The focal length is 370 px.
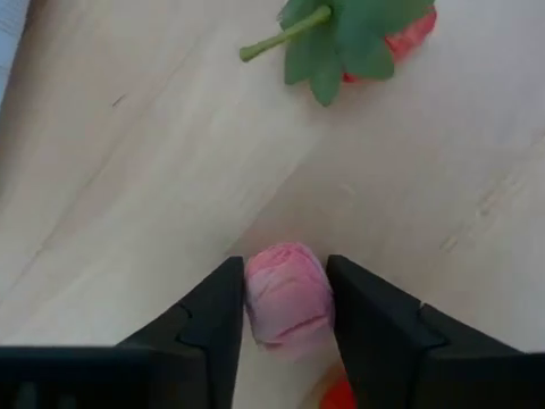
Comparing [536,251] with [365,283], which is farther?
[536,251]

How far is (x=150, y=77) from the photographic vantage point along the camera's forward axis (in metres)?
0.114

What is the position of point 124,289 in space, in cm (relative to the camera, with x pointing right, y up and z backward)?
(-4.9, -2.8, -11.7)

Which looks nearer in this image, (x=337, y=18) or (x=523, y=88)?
(x=337, y=18)

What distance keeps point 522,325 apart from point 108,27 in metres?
0.158

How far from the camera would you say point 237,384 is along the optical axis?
0.387 ft

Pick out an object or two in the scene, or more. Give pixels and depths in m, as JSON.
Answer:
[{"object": "pink berry", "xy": [287, 298], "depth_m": 0.090}]

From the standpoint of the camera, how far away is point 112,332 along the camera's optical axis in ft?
0.387

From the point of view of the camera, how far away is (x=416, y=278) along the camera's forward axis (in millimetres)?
115

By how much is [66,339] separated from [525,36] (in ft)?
0.560

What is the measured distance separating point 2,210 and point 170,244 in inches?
2.40

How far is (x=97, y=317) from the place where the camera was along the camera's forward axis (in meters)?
0.118

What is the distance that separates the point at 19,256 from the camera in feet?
0.390

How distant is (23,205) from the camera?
0.118 metres

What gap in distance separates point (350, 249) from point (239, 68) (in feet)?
0.215

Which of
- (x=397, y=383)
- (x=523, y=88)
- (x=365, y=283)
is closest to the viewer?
(x=397, y=383)

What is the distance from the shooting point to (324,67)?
0.096 metres

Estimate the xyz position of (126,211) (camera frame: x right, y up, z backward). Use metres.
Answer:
(-0.048, -0.002, -0.116)
